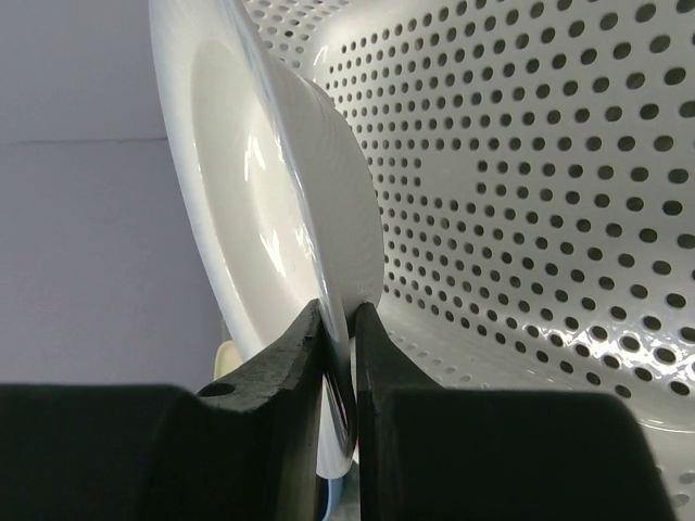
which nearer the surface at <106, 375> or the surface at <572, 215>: the surface at <572, 215>
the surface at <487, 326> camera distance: 9 in
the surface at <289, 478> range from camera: 3 in
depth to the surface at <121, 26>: 15 in
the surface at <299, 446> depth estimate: 3 in
